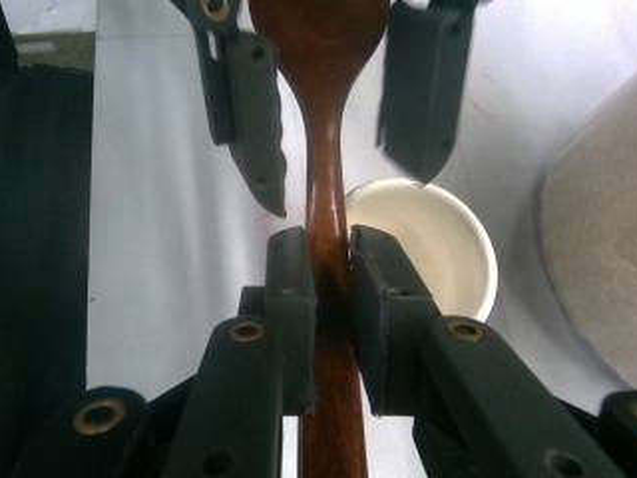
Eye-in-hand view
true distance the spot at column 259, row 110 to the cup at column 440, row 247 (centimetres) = 10
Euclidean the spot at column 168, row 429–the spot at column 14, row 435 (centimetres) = 24
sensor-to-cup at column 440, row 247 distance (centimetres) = 17
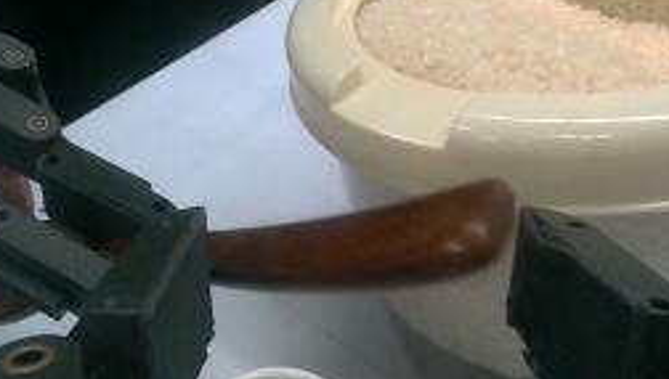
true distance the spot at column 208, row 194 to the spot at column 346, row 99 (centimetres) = 24
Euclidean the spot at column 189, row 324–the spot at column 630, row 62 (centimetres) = 18
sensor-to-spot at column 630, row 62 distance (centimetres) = 20
